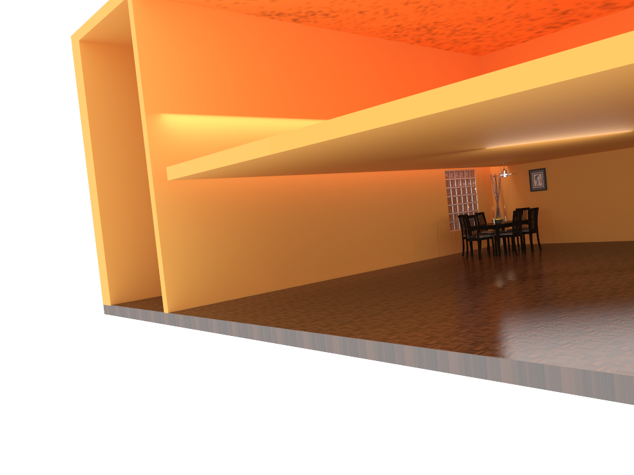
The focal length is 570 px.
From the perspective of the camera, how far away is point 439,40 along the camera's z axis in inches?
434

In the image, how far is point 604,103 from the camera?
4462 mm

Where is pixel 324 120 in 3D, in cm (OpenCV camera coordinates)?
(12, -196, 953)

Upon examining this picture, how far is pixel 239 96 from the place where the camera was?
8.45 metres

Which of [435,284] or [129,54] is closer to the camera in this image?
[435,284]

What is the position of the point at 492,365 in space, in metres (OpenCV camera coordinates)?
(1.20, 0.87, 3.90)

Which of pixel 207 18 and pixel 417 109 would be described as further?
pixel 207 18

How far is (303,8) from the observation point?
28.2ft

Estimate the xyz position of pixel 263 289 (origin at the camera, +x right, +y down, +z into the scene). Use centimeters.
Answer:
(-80, 78, 860)

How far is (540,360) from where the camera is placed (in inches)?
146

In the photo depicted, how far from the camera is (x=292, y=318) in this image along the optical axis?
616 centimetres

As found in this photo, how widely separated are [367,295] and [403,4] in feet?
15.4

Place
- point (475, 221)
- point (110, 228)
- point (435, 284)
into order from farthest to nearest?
1. point (475, 221)
2. point (110, 228)
3. point (435, 284)

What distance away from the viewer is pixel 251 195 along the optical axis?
27.9 ft

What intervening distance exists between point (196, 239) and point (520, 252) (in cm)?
609

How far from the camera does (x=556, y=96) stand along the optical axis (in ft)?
12.6

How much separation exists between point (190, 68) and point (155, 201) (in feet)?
6.39

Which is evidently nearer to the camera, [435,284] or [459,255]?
[435,284]

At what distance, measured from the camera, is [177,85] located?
7795 millimetres

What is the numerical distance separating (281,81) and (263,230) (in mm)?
2377

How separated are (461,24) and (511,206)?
420 cm

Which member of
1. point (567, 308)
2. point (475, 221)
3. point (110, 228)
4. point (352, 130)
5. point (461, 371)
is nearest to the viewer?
point (461, 371)

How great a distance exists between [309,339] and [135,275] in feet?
16.3
